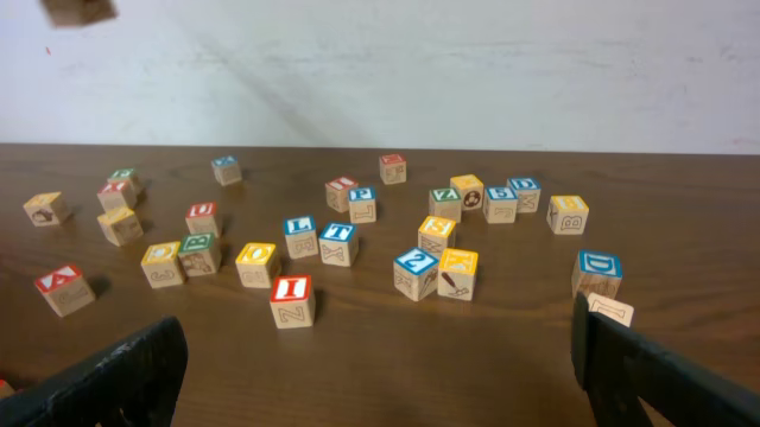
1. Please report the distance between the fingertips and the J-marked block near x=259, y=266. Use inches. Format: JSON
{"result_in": 10.5}
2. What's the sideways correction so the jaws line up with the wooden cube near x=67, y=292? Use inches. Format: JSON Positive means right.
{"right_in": -10.7}
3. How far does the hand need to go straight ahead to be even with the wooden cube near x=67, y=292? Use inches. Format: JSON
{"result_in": 7.8}
